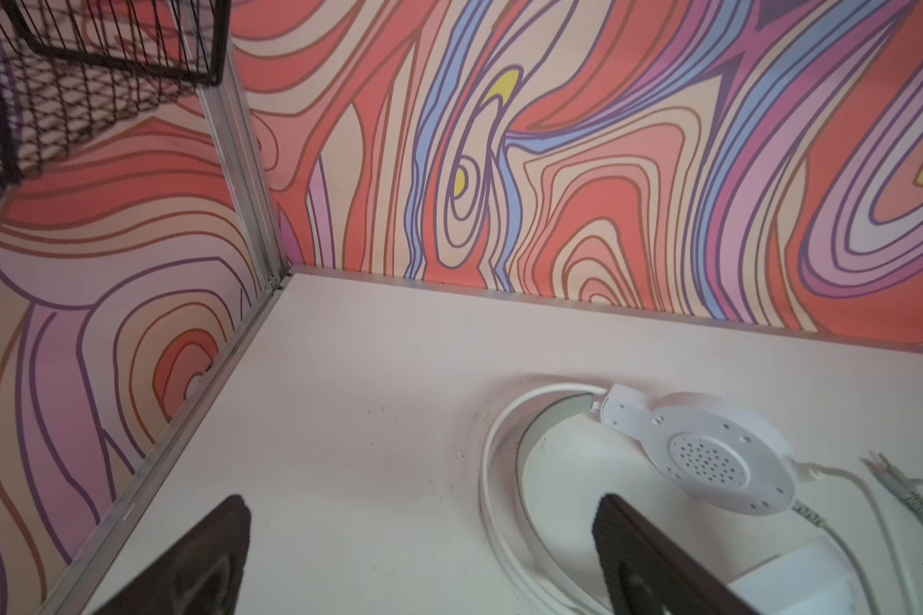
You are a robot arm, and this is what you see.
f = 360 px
How much space is there between your fingertips and the white headphones @ 704,459 (centimetres)? Format: JSON
=> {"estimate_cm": 29.8}
